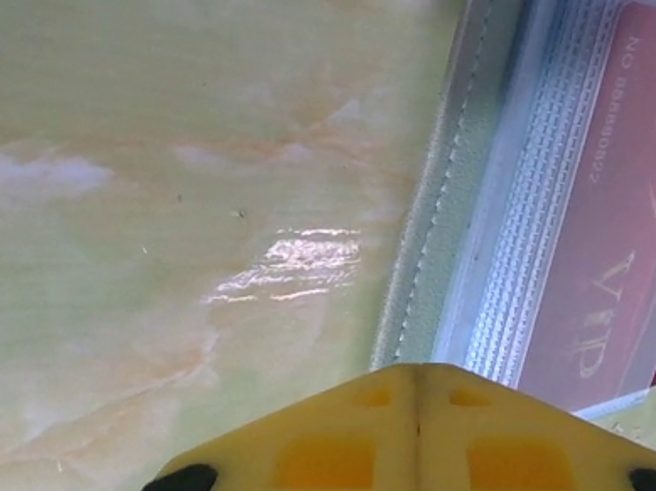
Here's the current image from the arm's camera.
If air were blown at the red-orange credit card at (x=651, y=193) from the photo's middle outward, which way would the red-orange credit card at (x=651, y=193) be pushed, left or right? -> right
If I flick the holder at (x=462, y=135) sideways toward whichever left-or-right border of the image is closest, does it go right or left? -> right
